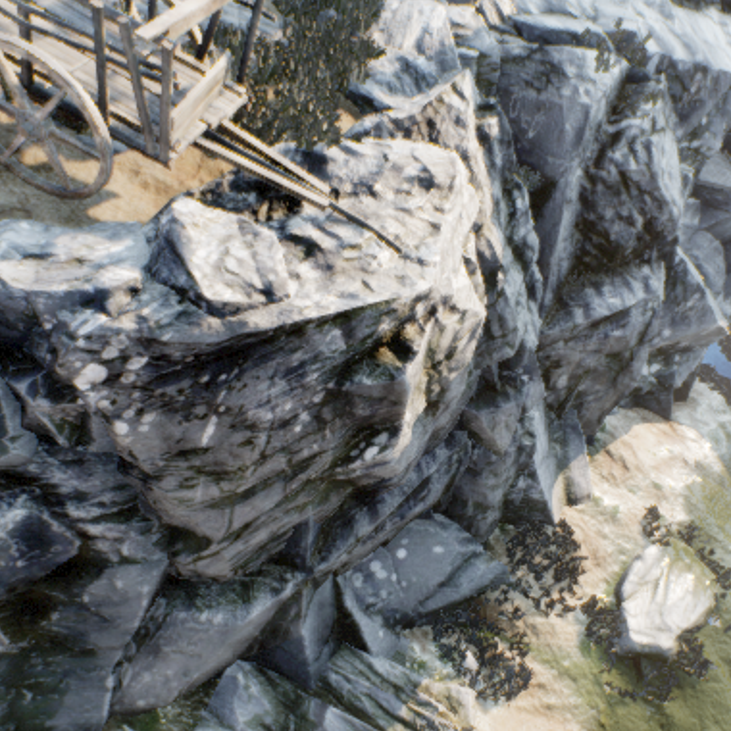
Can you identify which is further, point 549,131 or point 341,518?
point 549,131

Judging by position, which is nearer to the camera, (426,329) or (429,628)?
(426,329)

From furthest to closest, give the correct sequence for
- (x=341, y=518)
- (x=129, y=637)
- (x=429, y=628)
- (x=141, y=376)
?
1. (x=429, y=628)
2. (x=341, y=518)
3. (x=129, y=637)
4. (x=141, y=376)

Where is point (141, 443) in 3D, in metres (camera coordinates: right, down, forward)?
(-1.85, 0.69, 5.35)

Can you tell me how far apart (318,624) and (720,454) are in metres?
15.2

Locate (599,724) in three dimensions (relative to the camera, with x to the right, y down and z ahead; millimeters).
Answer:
(4709, 7235, 11217)

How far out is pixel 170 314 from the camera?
4860 millimetres

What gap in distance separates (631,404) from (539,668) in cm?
924

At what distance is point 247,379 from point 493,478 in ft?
22.8

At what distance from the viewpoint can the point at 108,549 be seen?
613 centimetres

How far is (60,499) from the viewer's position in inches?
225

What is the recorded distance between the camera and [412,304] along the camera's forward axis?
565cm

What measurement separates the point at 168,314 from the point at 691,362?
17.6m

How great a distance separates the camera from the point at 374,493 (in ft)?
29.3

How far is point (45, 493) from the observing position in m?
5.64

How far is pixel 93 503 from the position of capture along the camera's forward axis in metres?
5.80

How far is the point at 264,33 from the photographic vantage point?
8.11 meters

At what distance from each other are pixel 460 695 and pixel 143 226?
363 inches

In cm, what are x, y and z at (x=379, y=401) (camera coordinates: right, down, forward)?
(17, 38, 618)

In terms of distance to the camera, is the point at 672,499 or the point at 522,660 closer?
the point at 522,660

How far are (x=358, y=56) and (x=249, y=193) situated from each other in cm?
360

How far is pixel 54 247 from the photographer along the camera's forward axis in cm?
511

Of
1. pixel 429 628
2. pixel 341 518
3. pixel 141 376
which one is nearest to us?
pixel 141 376
